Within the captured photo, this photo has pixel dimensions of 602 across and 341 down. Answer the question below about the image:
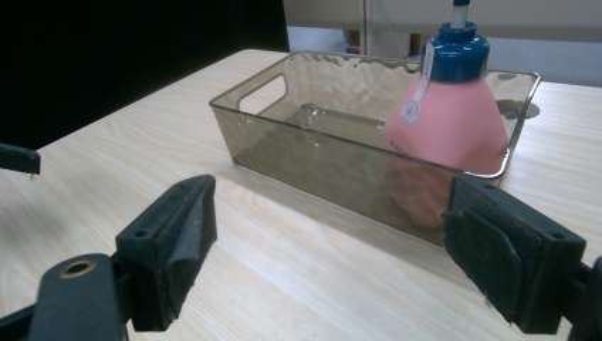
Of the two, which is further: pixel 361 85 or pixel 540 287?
pixel 361 85

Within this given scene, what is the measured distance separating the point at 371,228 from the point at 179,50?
1.14 m

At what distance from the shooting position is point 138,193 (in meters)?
0.34

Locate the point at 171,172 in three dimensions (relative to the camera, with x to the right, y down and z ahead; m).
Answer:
(-0.152, 0.003, 0.362)

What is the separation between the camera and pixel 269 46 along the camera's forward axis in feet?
4.99

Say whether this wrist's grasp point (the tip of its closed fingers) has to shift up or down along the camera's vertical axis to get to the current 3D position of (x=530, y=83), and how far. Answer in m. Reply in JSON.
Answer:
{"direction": "up", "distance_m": 0.081}

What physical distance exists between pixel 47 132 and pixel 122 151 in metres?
0.62

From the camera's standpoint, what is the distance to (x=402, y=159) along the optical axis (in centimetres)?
19.9

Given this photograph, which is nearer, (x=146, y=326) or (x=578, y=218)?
(x=146, y=326)

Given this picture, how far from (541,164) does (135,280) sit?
33.8cm

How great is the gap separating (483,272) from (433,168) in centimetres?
11.8

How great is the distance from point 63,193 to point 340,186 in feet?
1.08

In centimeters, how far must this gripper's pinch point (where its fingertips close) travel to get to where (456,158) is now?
11.9

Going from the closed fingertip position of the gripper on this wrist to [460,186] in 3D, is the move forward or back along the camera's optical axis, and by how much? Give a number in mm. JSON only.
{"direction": "back", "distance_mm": 23}

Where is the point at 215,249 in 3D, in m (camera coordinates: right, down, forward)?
(-0.073, 0.068, 0.263)

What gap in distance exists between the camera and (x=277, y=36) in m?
1.49

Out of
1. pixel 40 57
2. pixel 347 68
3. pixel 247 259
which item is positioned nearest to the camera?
pixel 247 259

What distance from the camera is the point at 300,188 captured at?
30.0 centimetres

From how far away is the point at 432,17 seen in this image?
1460mm

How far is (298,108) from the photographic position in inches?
16.68

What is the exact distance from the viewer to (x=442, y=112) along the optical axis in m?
0.19

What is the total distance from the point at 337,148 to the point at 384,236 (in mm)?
81

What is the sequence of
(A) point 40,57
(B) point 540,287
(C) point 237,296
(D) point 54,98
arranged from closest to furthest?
(B) point 540,287, (C) point 237,296, (A) point 40,57, (D) point 54,98

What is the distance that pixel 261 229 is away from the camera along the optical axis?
0.27 metres

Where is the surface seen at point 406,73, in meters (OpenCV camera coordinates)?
(0.114, -0.104, 0.330)

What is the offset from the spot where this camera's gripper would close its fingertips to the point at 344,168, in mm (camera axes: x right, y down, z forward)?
(25, -8, 128)
